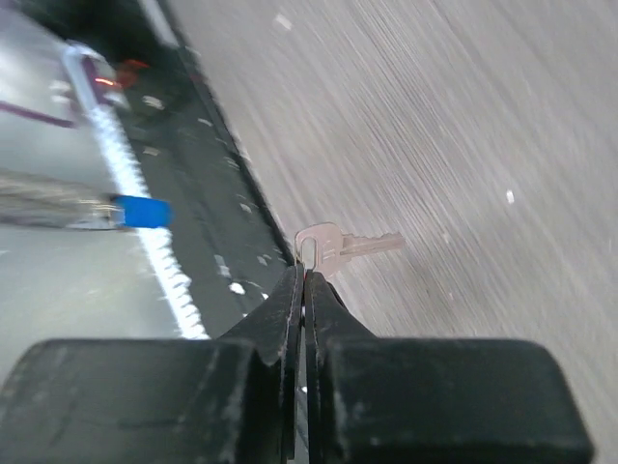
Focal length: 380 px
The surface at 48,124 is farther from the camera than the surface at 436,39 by 10.4 centimeters.
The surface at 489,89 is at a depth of 32.9 centimeters.
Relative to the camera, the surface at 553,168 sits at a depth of 31.0 centimeters.
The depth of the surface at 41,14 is 31.4 centimeters.
